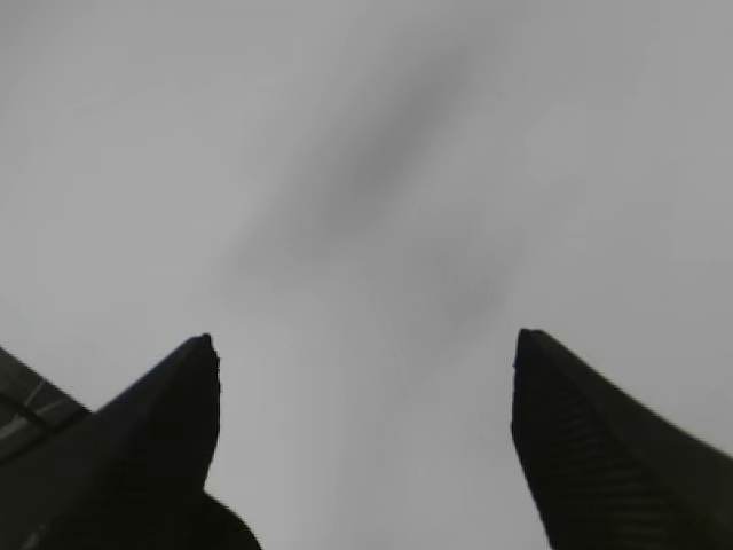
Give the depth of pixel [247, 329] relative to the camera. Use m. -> 0.283
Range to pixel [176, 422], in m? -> 0.097
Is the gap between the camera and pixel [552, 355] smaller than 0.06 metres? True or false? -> False
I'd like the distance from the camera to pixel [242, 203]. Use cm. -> 29.7
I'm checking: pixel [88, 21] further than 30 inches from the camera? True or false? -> False
